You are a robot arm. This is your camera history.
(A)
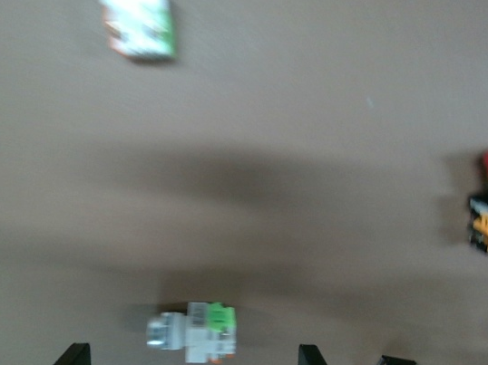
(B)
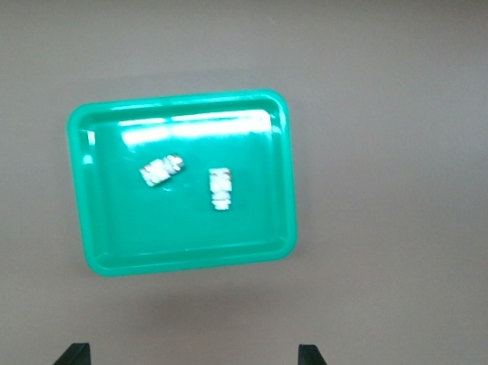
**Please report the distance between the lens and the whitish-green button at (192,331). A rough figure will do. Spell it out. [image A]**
twenty-five centimetres

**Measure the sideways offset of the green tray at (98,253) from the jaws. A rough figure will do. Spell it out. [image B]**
left by eighteen centimetres

